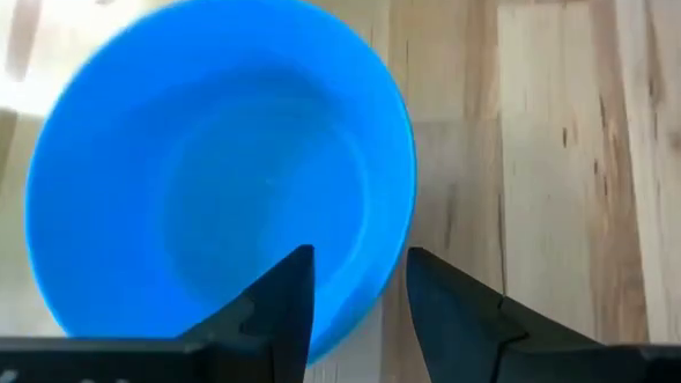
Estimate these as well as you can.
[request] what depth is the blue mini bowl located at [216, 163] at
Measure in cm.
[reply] roughly 16 cm
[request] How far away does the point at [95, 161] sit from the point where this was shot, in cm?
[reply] roughly 14 cm
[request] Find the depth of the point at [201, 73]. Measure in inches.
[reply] roughly 6 in
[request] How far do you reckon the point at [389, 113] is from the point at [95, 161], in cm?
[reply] roughly 11 cm
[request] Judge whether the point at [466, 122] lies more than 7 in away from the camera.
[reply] no
